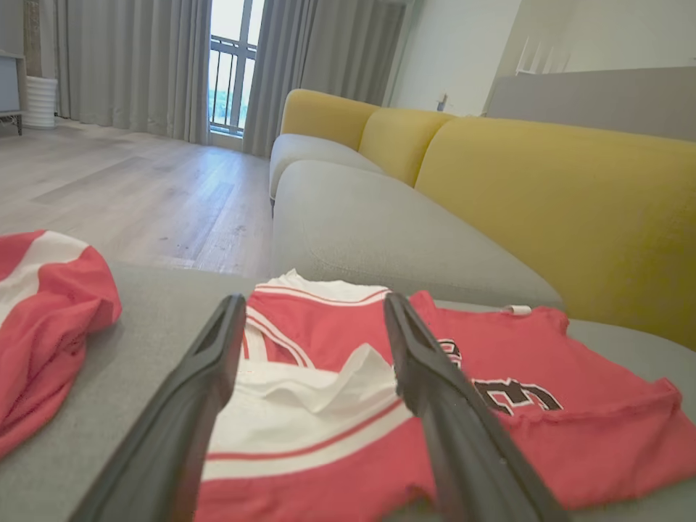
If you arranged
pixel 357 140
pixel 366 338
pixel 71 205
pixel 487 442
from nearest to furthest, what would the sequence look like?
pixel 487 442
pixel 366 338
pixel 71 205
pixel 357 140

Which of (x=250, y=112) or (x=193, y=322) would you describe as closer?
(x=193, y=322)

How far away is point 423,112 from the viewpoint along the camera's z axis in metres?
1.883

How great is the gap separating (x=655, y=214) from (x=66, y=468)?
0.893 m

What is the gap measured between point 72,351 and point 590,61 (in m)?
2.072

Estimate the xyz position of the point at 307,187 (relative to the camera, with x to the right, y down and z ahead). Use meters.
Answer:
(-0.120, -0.216, 1.047)

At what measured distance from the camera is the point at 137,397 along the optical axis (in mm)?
207

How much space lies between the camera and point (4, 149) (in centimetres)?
178.8

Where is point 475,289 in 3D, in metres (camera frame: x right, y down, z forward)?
(0.233, 0.053, 0.671)

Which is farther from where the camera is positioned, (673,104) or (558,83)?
(558,83)

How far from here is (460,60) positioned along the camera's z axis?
217.8cm

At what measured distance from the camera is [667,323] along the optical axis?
0.732 metres

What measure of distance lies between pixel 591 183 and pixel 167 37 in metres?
3.518

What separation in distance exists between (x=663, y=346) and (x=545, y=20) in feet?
5.777

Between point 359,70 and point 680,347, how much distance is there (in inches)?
137.13

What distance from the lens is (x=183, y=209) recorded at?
1.637m

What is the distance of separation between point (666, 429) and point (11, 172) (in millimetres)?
2287

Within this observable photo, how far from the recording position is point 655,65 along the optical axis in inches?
52.60

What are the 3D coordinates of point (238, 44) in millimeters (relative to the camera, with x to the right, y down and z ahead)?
(-1032, -2040, 3294)

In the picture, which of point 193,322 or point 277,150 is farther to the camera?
point 277,150

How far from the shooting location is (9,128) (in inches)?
88.50

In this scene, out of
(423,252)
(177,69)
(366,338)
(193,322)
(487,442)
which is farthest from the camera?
(177,69)

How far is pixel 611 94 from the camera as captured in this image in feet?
3.880
